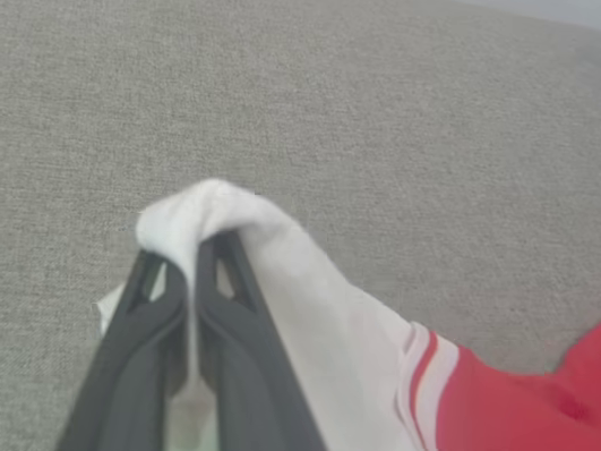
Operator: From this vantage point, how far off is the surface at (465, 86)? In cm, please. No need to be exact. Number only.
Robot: 34
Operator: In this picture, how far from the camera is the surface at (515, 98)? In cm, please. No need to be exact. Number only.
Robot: 34
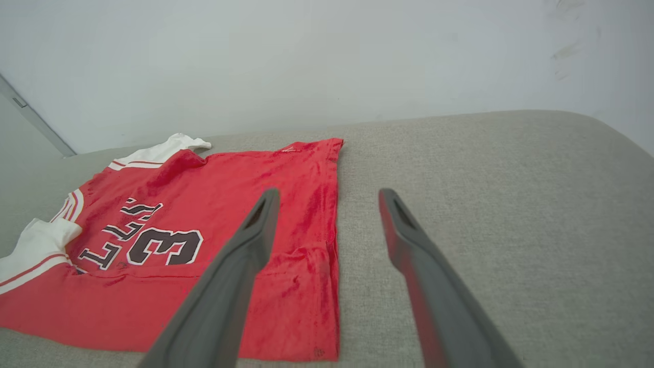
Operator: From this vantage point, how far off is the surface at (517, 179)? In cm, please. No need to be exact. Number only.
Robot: 25
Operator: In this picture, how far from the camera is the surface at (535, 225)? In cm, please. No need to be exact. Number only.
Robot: 21
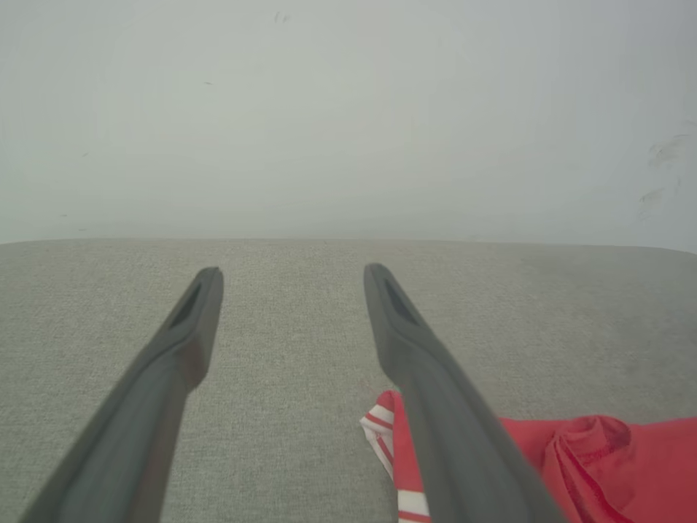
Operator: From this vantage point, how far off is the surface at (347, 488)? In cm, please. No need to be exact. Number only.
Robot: 21
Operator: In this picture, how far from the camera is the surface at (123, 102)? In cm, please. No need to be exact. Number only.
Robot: 50
